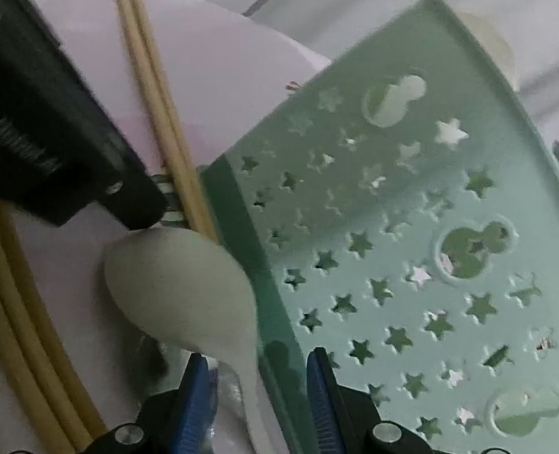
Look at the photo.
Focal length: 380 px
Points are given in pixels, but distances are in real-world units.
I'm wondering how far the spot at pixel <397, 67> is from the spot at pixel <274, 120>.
approximately 59 millimetres
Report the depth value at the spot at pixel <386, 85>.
approximately 133 millimetres
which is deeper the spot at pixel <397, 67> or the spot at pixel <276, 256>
the spot at pixel <276, 256>
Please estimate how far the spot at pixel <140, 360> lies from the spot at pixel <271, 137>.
approximately 114 millimetres
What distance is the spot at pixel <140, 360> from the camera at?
approximately 154 millimetres
